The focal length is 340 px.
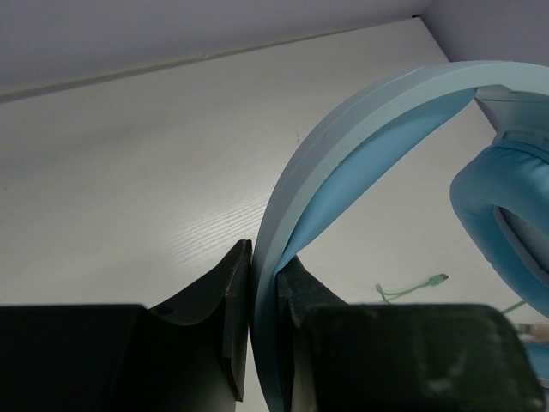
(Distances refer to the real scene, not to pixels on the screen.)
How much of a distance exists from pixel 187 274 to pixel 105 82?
12.60 inches

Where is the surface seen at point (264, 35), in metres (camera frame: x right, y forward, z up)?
(-0.023, 0.610, 0.320)

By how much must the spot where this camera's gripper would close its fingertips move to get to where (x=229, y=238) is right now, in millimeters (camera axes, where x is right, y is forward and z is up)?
(-63, 336, -23)

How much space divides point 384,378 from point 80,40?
56.0 centimetres

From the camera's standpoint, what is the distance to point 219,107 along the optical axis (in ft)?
1.811

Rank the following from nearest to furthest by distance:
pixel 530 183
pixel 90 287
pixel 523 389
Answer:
pixel 523 389 → pixel 530 183 → pixel 90 287

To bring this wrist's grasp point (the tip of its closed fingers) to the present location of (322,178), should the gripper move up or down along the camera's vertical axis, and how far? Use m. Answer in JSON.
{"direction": "up", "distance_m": 0.026}

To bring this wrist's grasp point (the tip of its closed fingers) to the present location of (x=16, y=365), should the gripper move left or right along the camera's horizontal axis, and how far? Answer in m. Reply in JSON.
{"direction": "left", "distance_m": 0.018}

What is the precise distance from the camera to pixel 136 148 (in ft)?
1.610

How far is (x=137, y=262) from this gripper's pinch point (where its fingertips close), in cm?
34.4

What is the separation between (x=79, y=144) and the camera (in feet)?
1.536

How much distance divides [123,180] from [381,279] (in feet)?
1.362

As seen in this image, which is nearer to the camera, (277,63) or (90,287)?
(90,287)

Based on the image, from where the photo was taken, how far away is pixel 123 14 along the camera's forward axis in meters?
0.444

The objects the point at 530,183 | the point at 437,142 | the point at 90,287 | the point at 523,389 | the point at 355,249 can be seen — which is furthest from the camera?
the point at 437,142

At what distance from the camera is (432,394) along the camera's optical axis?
1.11 inches

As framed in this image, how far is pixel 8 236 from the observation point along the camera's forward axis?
1.338 ft

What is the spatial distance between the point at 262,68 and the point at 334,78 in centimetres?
14.3

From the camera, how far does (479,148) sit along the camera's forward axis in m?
0.692

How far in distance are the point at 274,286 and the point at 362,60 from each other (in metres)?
0.683

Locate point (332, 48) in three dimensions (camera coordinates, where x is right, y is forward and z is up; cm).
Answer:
(11.1, 67.0, 32.6)

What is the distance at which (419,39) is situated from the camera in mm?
757

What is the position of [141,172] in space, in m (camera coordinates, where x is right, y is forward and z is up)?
(-0.195, 0.480, 0.054)

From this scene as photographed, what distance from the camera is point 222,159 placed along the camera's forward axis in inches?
20.58

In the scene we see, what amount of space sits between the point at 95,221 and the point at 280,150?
0.295 metres

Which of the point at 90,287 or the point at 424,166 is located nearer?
the point at 90,287

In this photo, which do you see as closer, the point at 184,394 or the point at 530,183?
the point at 184,394
